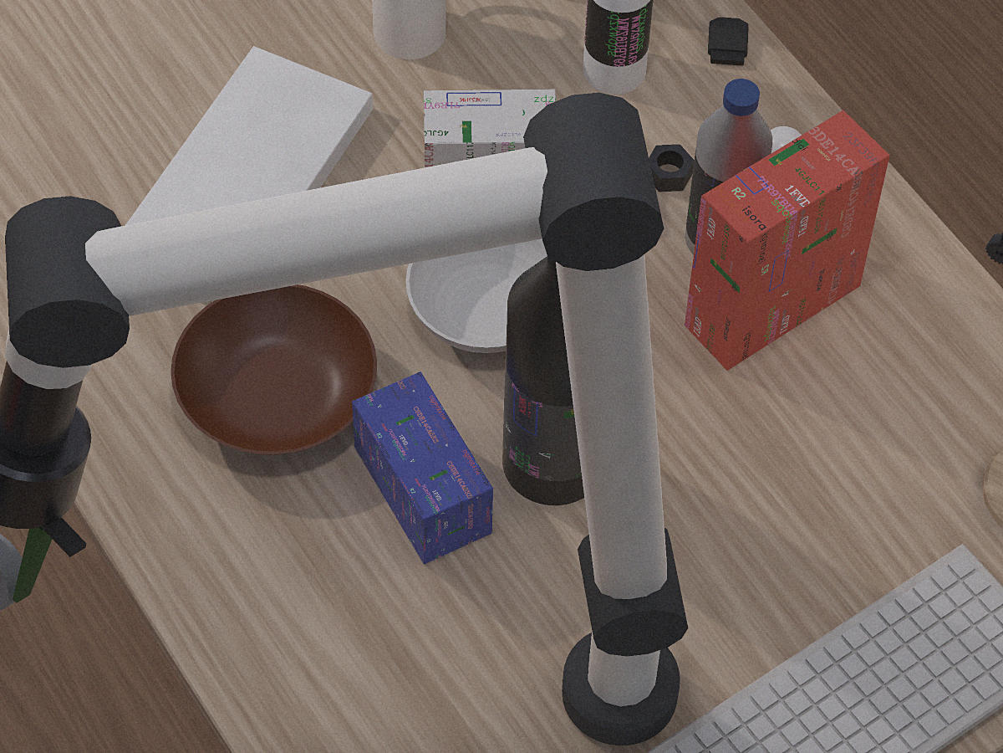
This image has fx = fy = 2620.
1. How far does the camera sit from the plug at (728, 41)? (Unit: m) Leave out the unit.
2.48
2. The box at (423, 467) or the spot at pixel (625, 275), which one's closer?
spot at pixel (625, 275)
3. Which of the nut at (674, 159) and the spot at pixel (947, 214) is the camera farther from?
spot at pixel (947, 214)
4. How far away from the viewer does the spot at pixel (651, 655) sit? (Unit: m) Leave out the unit.
2.01
5. If I'm looking through this camera, how far away is the spot at pixel (267, 107)? (Unit: m) Leave out the unit.
2.41
